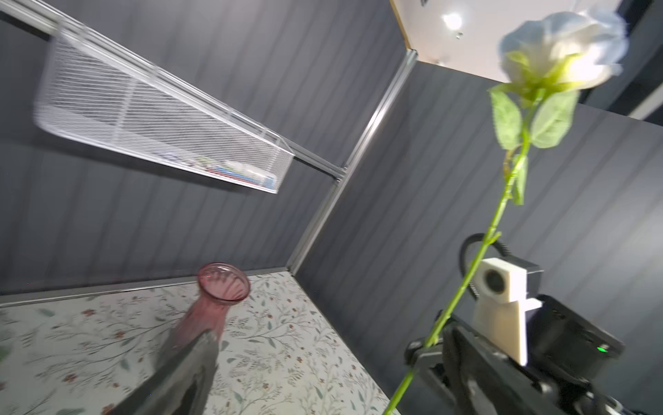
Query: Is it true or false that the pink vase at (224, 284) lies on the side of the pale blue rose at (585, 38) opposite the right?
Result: true
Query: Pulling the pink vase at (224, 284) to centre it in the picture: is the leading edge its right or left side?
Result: right
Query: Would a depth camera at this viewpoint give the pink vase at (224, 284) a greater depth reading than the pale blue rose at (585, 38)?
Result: yes
